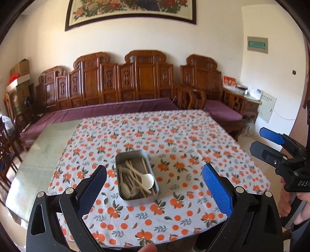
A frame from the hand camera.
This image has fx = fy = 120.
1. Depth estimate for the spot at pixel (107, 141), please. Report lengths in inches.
23.7 inches
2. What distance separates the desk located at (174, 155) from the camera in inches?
21.0 inches
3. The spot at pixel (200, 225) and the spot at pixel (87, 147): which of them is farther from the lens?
The spot at pixel (87, 147)
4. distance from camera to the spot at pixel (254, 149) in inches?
4.0 inches
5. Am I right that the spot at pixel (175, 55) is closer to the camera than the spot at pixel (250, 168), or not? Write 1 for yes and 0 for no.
0
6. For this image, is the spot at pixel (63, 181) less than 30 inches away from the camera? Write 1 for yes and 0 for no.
1
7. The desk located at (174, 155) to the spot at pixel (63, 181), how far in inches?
20.2 inches
